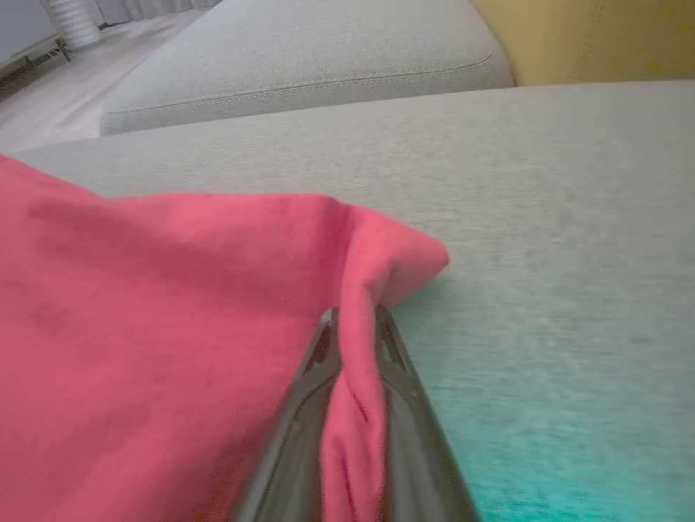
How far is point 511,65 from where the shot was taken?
18.26 inches

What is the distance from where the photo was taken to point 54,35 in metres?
2.379

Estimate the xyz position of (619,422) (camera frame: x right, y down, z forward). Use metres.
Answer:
(0.065, 0.038, 0.080)

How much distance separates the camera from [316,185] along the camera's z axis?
6.74 inches

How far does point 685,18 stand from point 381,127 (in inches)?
12.50

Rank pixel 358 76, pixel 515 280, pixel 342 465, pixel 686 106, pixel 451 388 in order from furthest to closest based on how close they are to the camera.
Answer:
pixel 358 76
pixel 686 106
pixel 515 280
pixel 451 388
pixel 342 465

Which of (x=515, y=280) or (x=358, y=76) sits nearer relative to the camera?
(x=515, y=280)

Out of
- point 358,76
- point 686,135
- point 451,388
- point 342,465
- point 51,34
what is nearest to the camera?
point 342,465

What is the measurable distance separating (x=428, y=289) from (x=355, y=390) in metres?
0.053

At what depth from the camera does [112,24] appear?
3.281 metres

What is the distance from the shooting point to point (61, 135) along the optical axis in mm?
1448

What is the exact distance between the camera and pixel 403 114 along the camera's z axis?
22.3cm

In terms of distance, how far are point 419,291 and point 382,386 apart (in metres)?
0.049

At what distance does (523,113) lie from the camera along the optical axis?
201 mm

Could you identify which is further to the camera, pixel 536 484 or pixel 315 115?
pixel 315 115

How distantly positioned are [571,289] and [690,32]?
0.373 meters

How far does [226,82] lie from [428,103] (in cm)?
32.1

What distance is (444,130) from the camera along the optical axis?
19.7 cm

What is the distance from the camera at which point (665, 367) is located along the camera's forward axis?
8.8cm

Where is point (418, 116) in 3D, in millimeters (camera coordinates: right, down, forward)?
(42, -85, 216)

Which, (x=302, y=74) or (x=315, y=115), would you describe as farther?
(x=302, y=74)

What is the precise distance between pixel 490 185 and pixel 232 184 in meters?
0.123

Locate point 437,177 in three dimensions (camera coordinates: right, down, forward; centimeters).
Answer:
(4.0, -3.7, 16.2)
